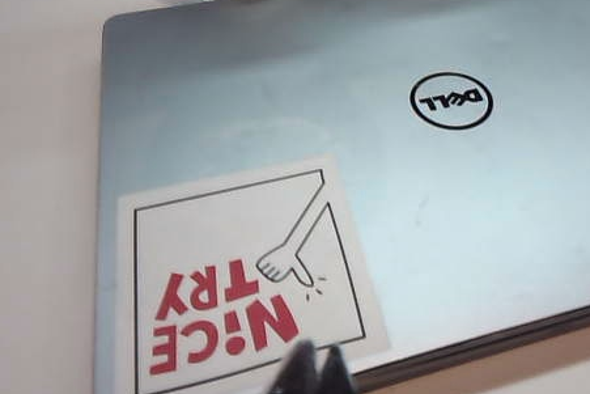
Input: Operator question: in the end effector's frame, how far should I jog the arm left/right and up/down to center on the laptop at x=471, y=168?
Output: right: 4.9 centimetres, down: 6.1 centimetres
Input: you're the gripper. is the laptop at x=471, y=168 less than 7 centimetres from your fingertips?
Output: no
